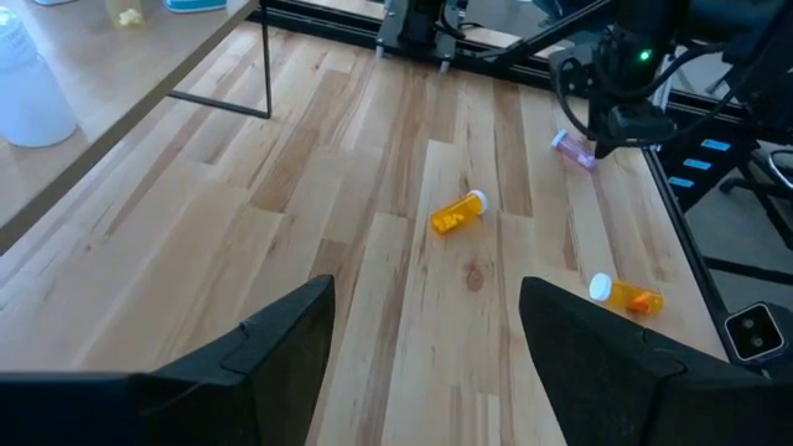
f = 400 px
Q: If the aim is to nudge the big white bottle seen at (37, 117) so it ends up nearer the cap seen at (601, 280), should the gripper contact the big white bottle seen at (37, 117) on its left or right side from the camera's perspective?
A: Left.
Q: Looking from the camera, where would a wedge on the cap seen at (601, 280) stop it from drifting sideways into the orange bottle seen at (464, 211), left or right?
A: Left.
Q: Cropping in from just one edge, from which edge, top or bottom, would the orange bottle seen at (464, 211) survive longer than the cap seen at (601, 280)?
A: Bottom.
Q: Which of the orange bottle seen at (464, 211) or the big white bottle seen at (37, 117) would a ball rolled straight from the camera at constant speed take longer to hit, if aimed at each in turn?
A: The orange bottle.
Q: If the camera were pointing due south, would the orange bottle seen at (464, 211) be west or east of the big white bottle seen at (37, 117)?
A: West.
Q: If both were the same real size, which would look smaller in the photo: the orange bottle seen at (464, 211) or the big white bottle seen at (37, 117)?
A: The orange bottle.
